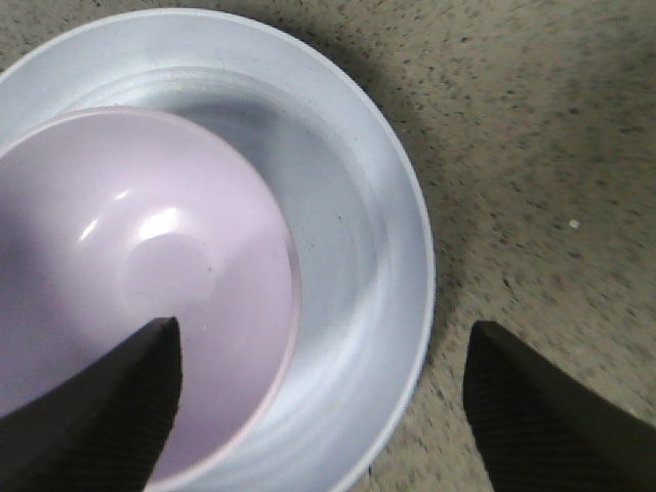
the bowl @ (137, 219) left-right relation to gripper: left
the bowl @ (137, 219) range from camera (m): 0.227
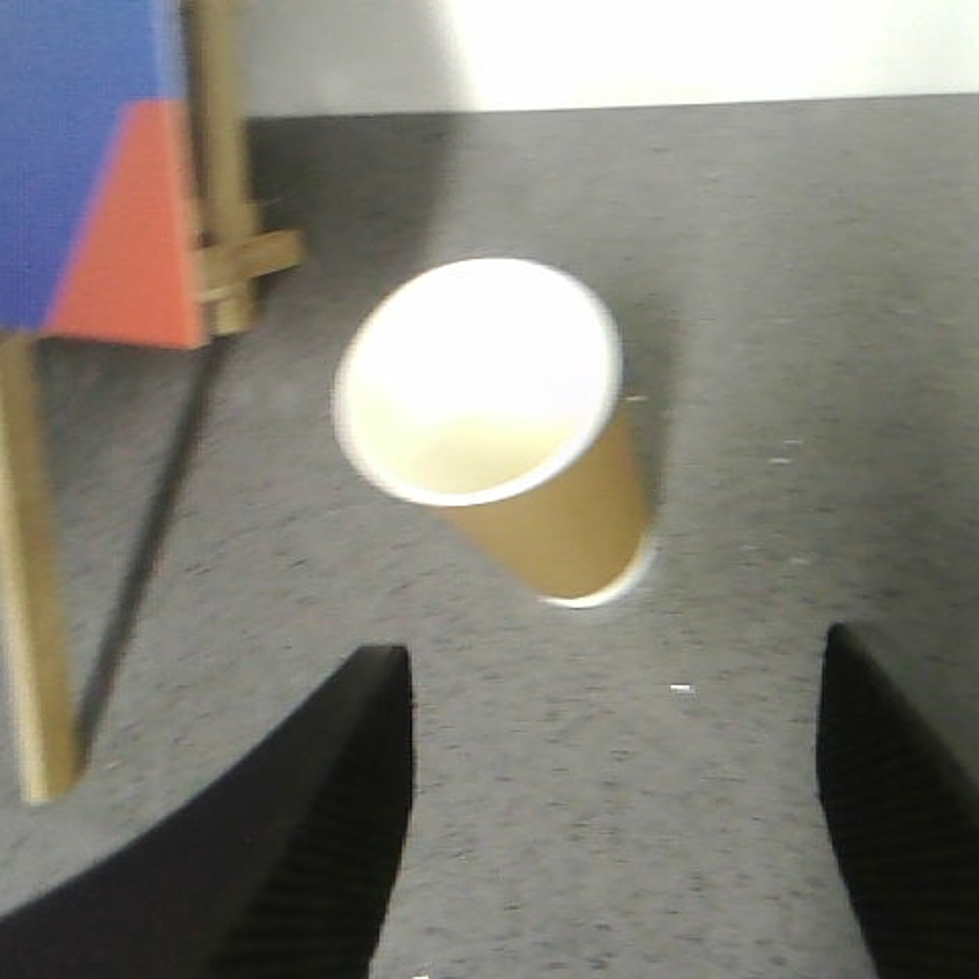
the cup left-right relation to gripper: left
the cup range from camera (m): 0.348
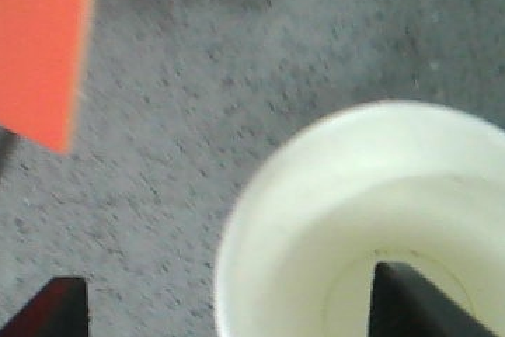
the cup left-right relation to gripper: right
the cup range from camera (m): 0.194
